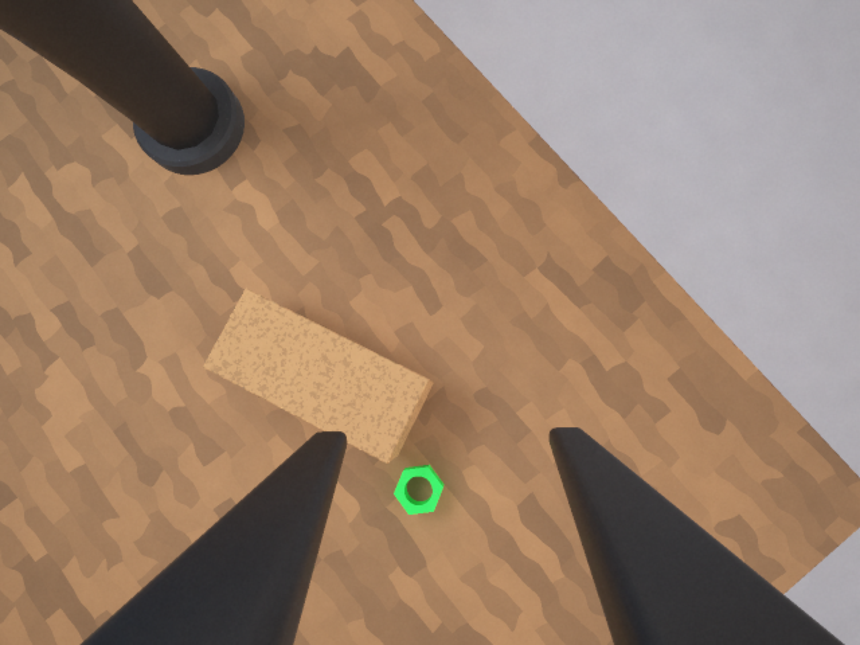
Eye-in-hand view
the nut at (407, 500) relative to the jaws, all three axes please Measured from the fingertips in the gripper frame, the nut at (407, 500) lies 24 mm left, 197 mm down and 226 mm forward.
the spot at (351, 108) relative to the jaws, all three axes please Measured from the fingertips in the gripper frame, the spot at (351, 108) lies 78 mm left, 75 mm up and 399 mm forward.
How far should you strafe to line up with the spot at (374, 207)? The left-right offset of the spot at (374, 207) with respect to the end effector is 57 mm left.
Would the gripper still be short of the box at (319, 375) after advancing 320 mm in the direction it points? no
hmm, the spot at (620, 313)... left of my hand or right? For alignment with the spot at (620, 313), the direction of travel is right.
If the gripper were to line up with the box at (319, 375), would it shift left or right? In the photo, the box at (319, 375) is found to the left of the gripper.
